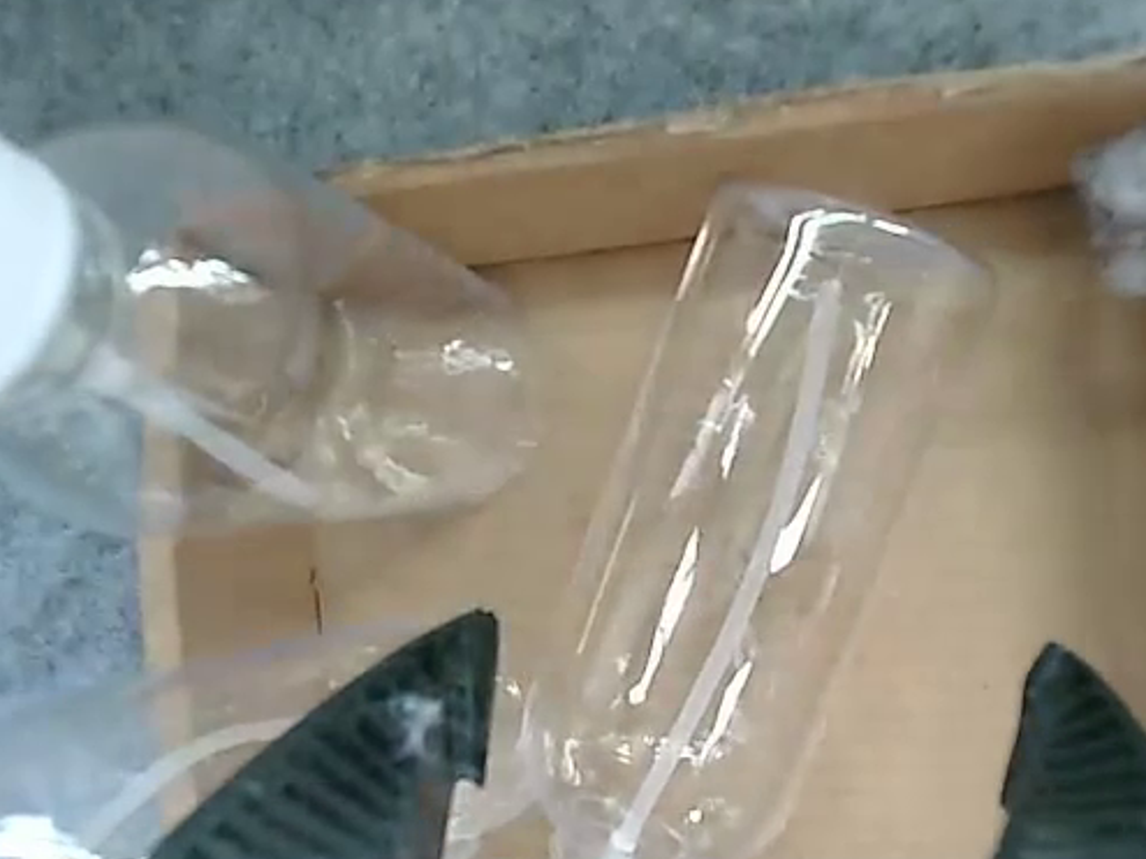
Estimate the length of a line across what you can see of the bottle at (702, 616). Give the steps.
Actual size ≈ 4.5 cm
Edges: (577, 569), (837, 667)
Size in the image = √((837 − 577)² + (667 − 569)²) = 278 px
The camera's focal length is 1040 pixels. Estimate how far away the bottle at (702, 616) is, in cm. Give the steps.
Distance from the camera = focal length × actual size / size in the image = 1040 × 4.5 / 278 = 16.8 cm
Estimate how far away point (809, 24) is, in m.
0.171
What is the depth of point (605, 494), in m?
0.174
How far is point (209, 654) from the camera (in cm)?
15.3
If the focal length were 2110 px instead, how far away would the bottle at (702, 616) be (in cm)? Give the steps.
Distance from the camera = focal length × actual size / size in the image = 2110 × 4.5 / 278 = 34.2 cm
